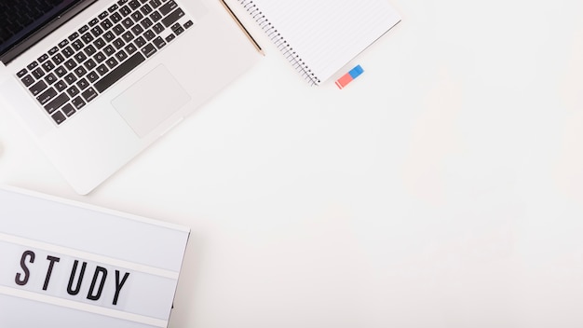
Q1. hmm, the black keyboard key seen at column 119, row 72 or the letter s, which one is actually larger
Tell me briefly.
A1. The black keyboard key is larger.

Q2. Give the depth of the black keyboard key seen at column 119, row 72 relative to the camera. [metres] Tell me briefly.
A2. That's 1.34 meters.

